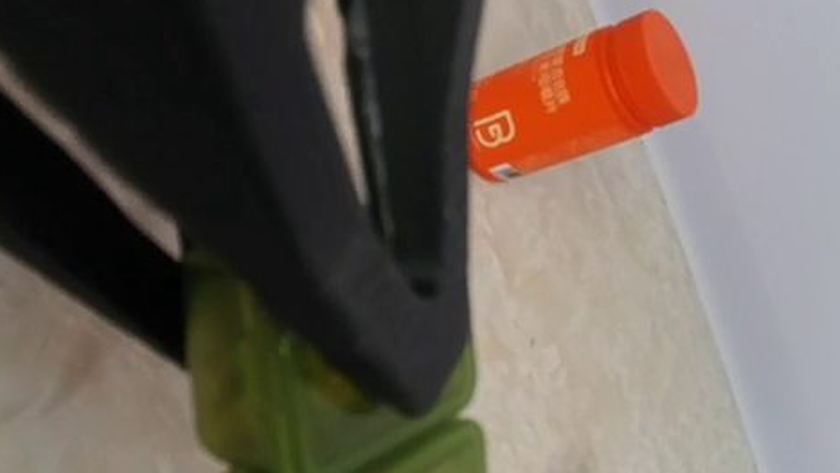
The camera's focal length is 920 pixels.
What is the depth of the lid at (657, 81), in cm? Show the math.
Real size ≈ 4.8 cm
Opposite edges: (633, 18), (673, 120)
Apparent size = √((673 − 633)² + (120 − 18)²) = 110 px
Depth = focal length × real size ÷ apparent size = 920 × 4.8 ÷ 110 = 40.1 cm
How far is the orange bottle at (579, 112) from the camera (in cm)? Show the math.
Real size ≈ 4.9 cm
Opposite edges: (556, 49), (594, 150)
Apparent size = √((594 − 556)² + (150 − 49)²) = 108 px
Depth = focal length × real size ÷ apparent size = 920 × 4.9 ÷ 108 = 41.7 cm
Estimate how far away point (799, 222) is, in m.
0.571
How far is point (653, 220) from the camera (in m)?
0.575
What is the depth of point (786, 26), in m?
0.553
